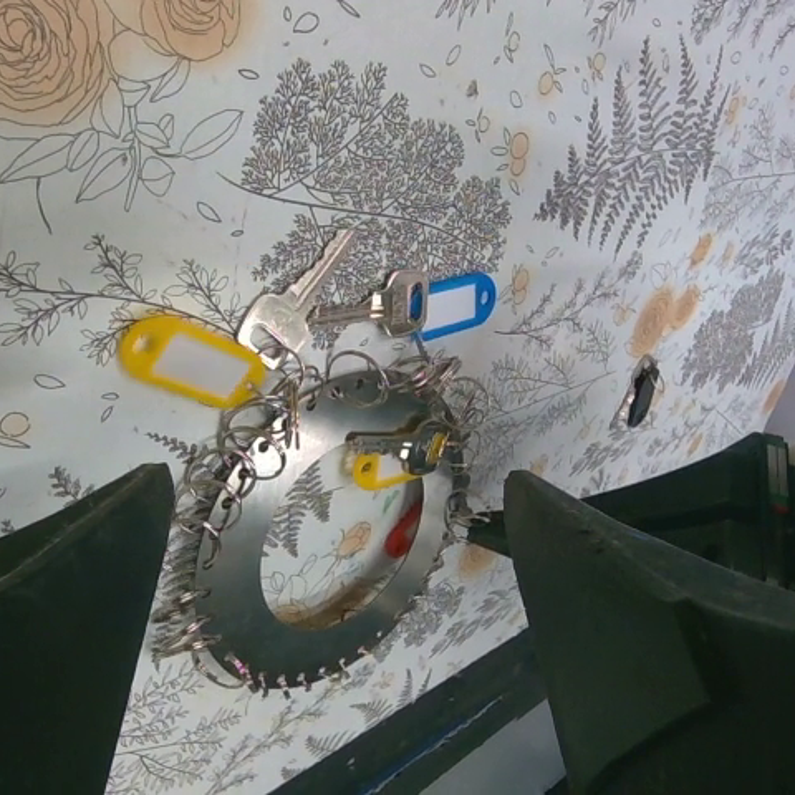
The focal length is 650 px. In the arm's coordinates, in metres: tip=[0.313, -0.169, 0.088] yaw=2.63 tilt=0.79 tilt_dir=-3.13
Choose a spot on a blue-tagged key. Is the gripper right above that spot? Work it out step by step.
Blue-tagged key: at (454, 305)
Where the gripper would land: (186, 377)
Error right in the picture ≈ 0.117 m
Error up in the picture ≈ -0.006 m (measured parallel to the ground, though from here the point appears above the landing spot)
Picture right, in the arm's axes = (cos(yaw), sin(yaw)) = (cos(2.63), sin(2.63)) = (-0.872, 0.490)
Picture up, in the arm's axes = (-sin(yaw), cos(yaw)) = (-0.490, -0.872)
Move = error right · picture right + error up · picture up = 0.117 · (-0.872, 0.490) + (-0.006) · (-0.490, -0.872) = (-0.099, 0.063) m
New position = tip + move = (0.313, -0.169) + (-0.099, 0.063) = (0.214, -0.106) m
Distance to move = √((-0.099)² + 0.063²) = 0.117 m
Lined up (within 0.02 m)? 0.117 ≥ 0.02, so no
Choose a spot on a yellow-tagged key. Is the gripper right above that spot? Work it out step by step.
Yellow-tagged key: at (192, 358)
Where the gripper would land: (186, 377)
Error right in the picture ≈ 0.003 m
Error up in the picture ≈ 0.005 m
Picture right, in the arm's axes = (cos(yaw), sin(yaw)) = (cos(2.63), sin(2.63)) = (-0.872, 0.490)
Picture up, in the arm's axes = (-sin(yaw), cos(yaw)) = (-0.490, -0.872)
Move = error right · picture right + error up · picture up = 0.003 · (-0.872, 0.490) + 0.005 · (-0.490, -0.872) = (-0.005, -0.003) m
New position = tip + move = (0.313, -0.169) + (-0.005, -0.003) = (0.308, -0.172) m
Distance to move = √((-0.005)² + (-0.003)²) = 0.006 m
Lined up (within 0.02 m)? 0.006 < 0.02, so yes
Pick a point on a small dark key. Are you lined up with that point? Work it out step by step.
Small dark key: at (640, 396)
Where the gripper would land: (186, 377)
Error right in the picture ≈ 0.309 m
Error up in the picture ≈ -0.114 m
Picture right, in the arm's axes = (cos(yaw), sin(yaw)) = (cos(2.63), sin(2.63)) = (-0.872, 0.490)
Picture up, in the arm's axes = (-sin(yaw), cos(yaw)) = (-0.490, -0.872)
Move = error right · picture right + error up · picture up = 0.309 · (-0.872, 0.490) + (-0.114) · (-0.490, -0.872) = (-0.214, 0.251) m
New position = tip + move = (0.313, -0.169) + (-0.214, 0.251) = (0.099, 0.082) m
Distance to move = √((-0.214)² + 0.251²) = 0.330 m
Lined up (within 0.02 m)? 0.330 ≥ 0.02, so no
